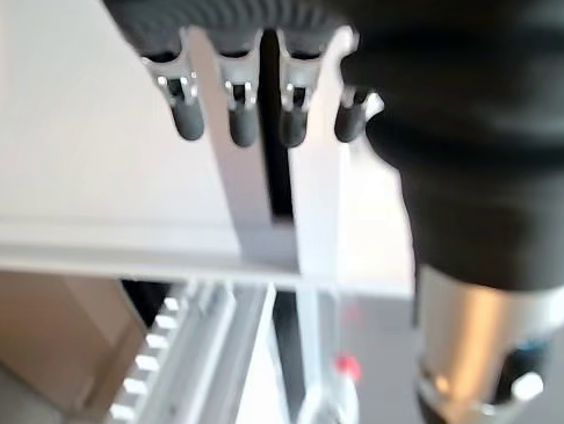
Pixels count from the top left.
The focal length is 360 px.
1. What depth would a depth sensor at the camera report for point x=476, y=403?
10.4 cm
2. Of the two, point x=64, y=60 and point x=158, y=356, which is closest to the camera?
point x=64, y=60
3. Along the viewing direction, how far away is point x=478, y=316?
8.4 cm
